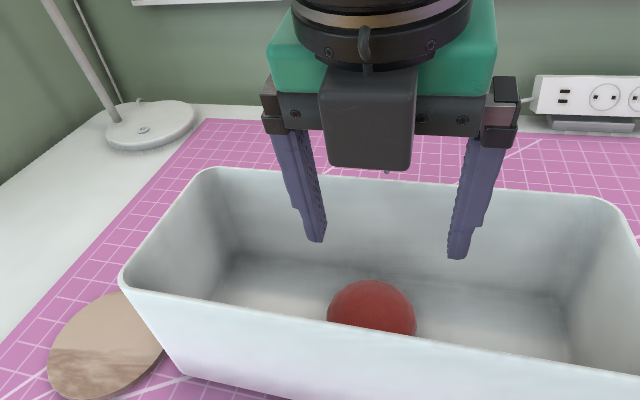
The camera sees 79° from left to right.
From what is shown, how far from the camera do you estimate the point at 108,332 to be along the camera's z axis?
0.35 m

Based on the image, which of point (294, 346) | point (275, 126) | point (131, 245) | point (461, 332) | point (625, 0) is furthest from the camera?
point (625, 0)

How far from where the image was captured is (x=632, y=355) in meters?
0.22

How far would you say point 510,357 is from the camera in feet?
0.62

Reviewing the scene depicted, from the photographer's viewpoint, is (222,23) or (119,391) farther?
(222,23)

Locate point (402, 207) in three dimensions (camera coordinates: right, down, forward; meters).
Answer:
(0.067, 0.006, 0.314)

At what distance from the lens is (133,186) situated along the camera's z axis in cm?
54.2

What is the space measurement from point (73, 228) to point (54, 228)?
1.05 inches

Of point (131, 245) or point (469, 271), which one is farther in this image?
point (131, 245)

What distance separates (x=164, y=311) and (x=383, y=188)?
0.592 ft

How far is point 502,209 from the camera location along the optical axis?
291mm

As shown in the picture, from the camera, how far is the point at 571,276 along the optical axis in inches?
12.22

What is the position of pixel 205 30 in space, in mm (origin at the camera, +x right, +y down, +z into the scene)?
(-199, -295, 670)

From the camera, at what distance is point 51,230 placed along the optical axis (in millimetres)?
487

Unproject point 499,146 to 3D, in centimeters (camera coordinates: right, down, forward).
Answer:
(7.5, -2.2, 16.2)

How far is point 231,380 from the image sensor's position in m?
0.30

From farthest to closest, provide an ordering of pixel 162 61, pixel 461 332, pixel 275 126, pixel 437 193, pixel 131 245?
pixel 162 61
pixel 131 245
pixel 461 332
pixel 437 193
pixel 275 126

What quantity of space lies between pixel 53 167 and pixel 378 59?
646 mm

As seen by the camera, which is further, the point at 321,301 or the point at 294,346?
the point at 321,301

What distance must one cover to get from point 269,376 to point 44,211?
0.43 meters

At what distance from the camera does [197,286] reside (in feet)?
1.14

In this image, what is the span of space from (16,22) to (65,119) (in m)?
0.16

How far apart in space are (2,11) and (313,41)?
0.69 metres
